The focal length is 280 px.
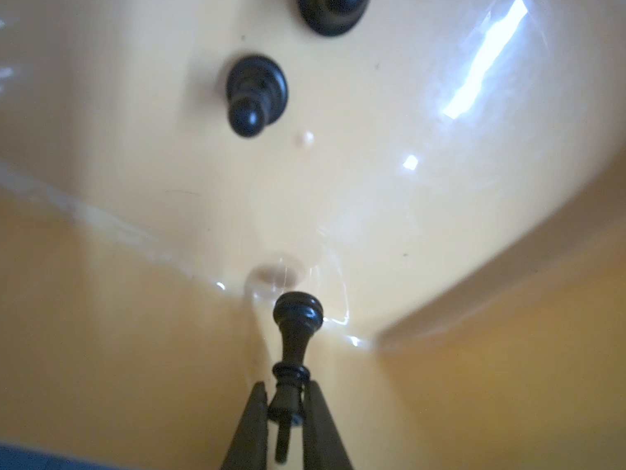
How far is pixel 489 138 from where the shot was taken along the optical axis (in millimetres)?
87

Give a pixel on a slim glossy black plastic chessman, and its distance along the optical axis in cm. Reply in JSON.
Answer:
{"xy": [292, 334], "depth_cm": 10.1}

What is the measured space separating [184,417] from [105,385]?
26mm

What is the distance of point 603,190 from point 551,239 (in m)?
0.020

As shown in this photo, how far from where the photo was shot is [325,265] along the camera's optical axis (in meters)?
0.116

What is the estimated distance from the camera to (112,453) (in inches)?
2.78

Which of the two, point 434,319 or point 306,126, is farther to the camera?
point 434,319

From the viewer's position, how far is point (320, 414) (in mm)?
77

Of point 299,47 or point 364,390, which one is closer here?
point 299,47

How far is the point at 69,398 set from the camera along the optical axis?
71mm

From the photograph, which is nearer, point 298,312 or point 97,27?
point 97,27

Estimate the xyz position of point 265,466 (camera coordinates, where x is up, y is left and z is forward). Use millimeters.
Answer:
(-58, 13, 72)

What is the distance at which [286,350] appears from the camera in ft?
0.318

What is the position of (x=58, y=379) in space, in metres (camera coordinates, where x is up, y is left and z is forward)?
(-0.039, 0.074, 0.072)

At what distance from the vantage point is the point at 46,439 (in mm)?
64

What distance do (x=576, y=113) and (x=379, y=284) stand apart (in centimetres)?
7.7

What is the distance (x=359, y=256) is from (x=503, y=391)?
0.073 m

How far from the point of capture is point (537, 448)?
0.335 feet
